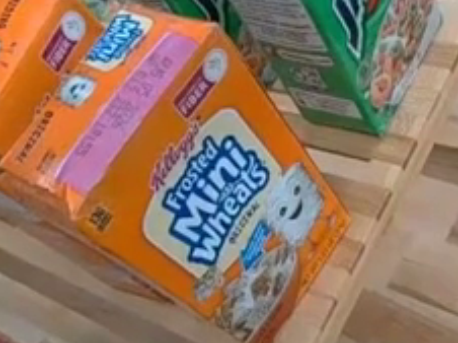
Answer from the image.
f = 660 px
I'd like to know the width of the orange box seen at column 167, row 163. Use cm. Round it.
7 cm.
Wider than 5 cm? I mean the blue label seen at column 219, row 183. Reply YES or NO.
NO.
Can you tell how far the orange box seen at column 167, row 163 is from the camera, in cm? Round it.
20 cm.
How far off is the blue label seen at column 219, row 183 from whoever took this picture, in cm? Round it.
22 cm.
